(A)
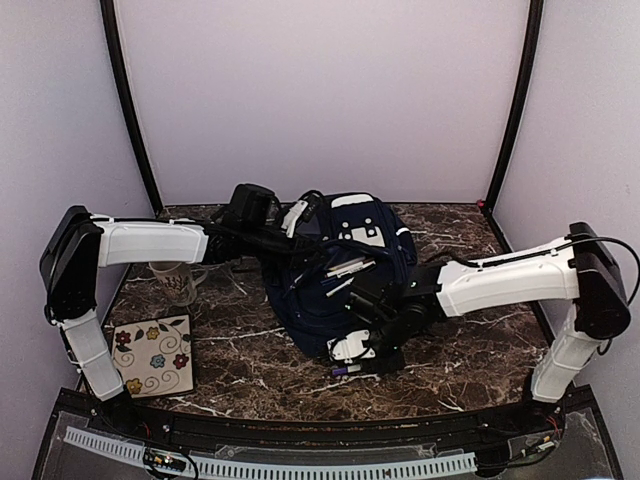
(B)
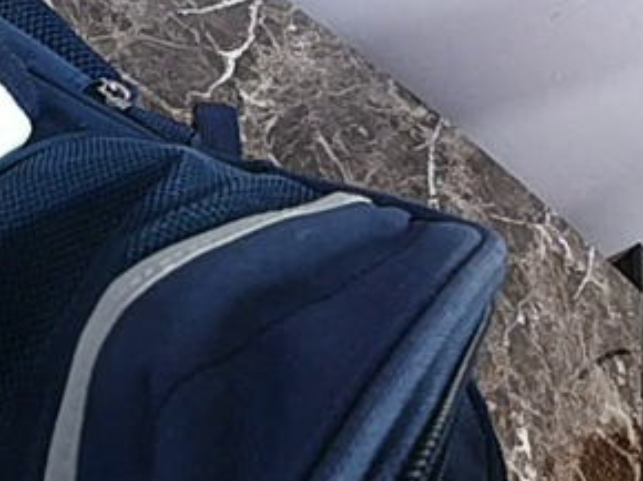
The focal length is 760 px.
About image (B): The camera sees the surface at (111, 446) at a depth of 4.7 inches.
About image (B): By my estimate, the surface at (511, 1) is 24.1 inches from the camera.
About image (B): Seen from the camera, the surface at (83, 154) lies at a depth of 8.3 inches.
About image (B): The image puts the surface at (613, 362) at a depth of 21.0 inches.
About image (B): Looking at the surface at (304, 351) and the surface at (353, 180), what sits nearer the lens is the surface at (304, 351).
